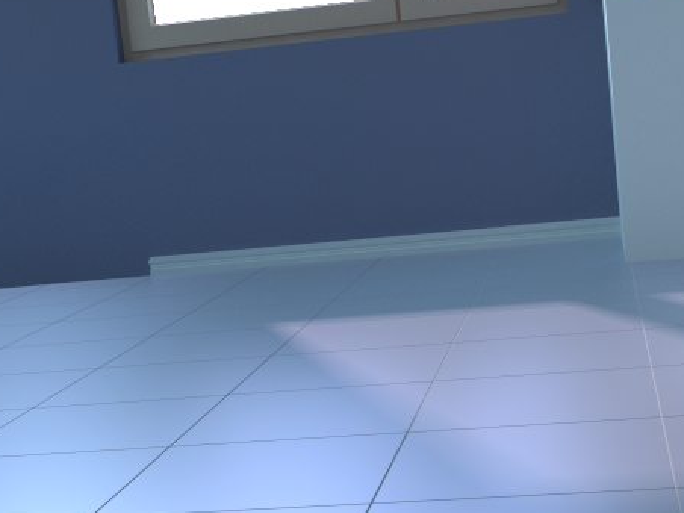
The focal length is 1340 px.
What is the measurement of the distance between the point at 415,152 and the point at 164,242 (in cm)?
90

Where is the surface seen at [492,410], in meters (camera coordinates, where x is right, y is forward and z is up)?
(0.24, 2.17, -0.25)

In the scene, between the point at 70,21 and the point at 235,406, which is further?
the point at 70,21

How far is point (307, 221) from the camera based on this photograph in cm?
440

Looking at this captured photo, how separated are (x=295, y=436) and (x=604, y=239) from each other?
2259 millimetres

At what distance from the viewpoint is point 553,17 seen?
164 inches

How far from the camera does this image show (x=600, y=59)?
4164 mm

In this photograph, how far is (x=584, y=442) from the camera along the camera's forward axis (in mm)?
1920

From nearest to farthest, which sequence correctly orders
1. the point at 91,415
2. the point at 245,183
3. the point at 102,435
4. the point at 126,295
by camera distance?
the point at 102,435
the point at 91,415
the point at 126,295
the point at 245,183

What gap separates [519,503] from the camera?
168 centimetres

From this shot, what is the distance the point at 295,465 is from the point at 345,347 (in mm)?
896

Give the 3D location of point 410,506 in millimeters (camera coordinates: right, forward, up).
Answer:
(88, 1715, -320)

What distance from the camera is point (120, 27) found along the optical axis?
4494 millimetres

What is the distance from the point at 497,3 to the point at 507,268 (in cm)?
95

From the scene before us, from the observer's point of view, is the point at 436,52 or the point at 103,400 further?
the point at 436,52

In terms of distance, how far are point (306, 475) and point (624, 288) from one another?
1.53 metres

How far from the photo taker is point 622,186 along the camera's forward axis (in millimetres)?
3615

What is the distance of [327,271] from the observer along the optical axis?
414 centimetres

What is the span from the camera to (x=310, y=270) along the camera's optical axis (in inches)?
166

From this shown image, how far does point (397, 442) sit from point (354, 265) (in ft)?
7.21

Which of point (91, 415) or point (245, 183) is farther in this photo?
point (245, 183)

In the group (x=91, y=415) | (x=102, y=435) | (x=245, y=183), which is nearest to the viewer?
(x=102, y=435)

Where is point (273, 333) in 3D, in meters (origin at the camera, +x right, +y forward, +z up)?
(-0.16, 3.12, -0.18)
